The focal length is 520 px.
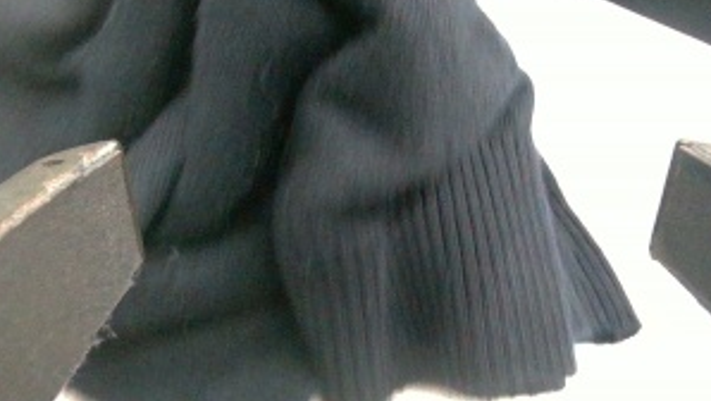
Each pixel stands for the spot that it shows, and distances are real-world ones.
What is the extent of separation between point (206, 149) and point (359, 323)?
0.214 feet

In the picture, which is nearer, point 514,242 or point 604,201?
point 514,242

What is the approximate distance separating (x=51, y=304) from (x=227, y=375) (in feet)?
0.283

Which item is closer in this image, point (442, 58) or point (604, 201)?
point (442, 58)

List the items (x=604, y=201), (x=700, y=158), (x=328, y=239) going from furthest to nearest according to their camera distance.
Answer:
(x=604, y=201) > (x=328, y=239) > (x=700, y=158)

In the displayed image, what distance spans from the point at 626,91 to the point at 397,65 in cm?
29.1

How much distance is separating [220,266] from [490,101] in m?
0.091

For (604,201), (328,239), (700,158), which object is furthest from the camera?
(604,201)

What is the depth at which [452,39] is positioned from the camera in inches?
5.62

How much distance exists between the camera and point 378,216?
0.468 feet

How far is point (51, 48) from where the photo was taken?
18.3cm

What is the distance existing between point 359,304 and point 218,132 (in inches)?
2.46

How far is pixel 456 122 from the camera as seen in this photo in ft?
0.470

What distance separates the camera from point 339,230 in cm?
14.0

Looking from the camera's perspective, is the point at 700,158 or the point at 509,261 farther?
the point at 509,261

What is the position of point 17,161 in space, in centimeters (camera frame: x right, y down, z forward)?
(-11.9, -1.4, 18.5)

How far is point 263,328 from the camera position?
15.0cm

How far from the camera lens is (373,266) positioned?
14.3 centimetres

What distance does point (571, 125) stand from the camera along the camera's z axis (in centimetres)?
30.4

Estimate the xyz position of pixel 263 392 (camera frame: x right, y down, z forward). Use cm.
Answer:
(-2.5, 5.3, 14.4)

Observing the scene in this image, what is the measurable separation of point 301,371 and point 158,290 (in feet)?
0.152

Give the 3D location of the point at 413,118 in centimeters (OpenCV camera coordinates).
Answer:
(1.6, -2.2, 14.0)

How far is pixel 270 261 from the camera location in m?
0.149
